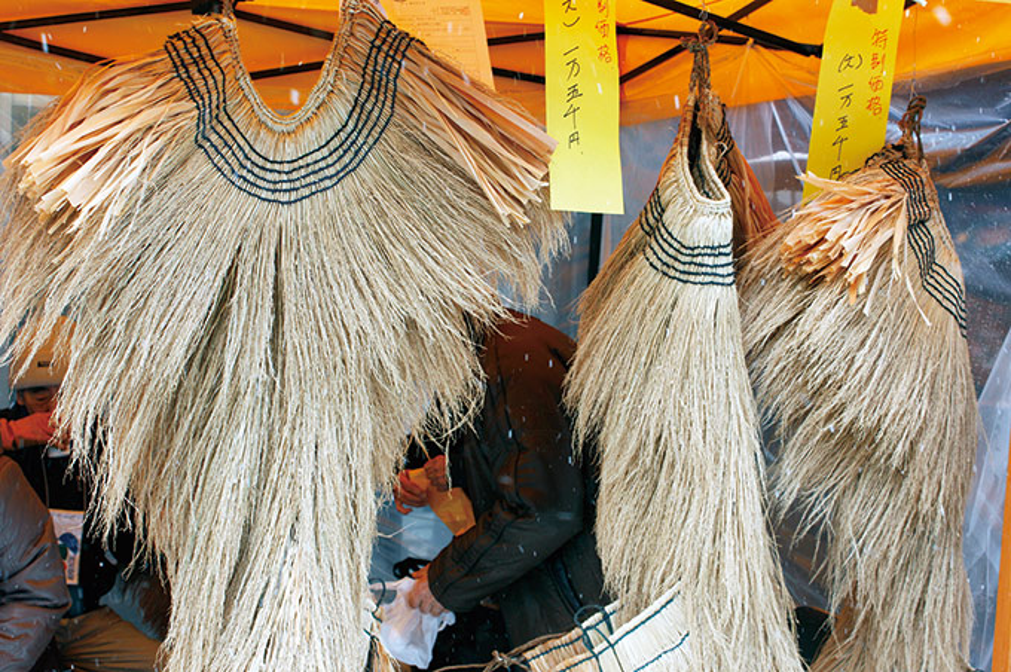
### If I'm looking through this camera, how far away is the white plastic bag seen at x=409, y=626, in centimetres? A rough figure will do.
Approximately 184 centimetres.

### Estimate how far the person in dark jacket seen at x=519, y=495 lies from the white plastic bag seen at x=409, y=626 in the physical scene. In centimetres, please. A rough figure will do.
They're about 36 centimetres apart.

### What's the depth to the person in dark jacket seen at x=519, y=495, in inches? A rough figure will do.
The depth is 67 inches.

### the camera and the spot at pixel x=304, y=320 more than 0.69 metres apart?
yes

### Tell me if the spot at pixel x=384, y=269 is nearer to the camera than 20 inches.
no

